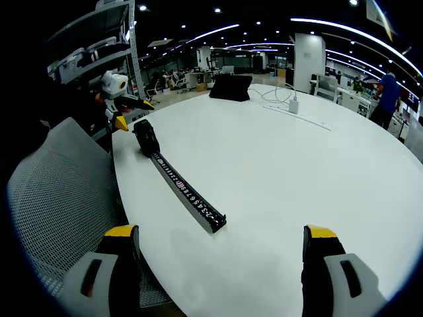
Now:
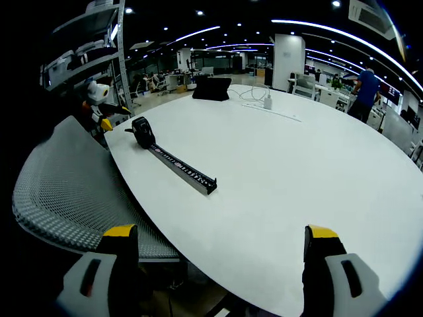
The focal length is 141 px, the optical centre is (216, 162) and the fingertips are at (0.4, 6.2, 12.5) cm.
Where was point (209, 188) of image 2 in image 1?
[215, 226]
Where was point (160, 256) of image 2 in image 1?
[146, 301]
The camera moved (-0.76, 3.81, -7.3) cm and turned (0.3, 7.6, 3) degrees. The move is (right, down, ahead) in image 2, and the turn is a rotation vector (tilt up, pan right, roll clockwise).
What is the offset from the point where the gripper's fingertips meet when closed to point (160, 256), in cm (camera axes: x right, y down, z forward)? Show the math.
Same point in image 1: (146, 301)
Lens distortion: too large to triangulate
Depth ≈ 14.0 cm
Right of the camera ≈ -7.2 cm
Down from the camera ≈ 12.1 cm
From the fingertips = (right, down, depth) - fingertips = (-7.2, 12.1, 14.0) - (0.4, 6.2, 12.5) = (-7.6, 5.9, 1.5) cm
If I closed now, would that point be between the fingertips? no
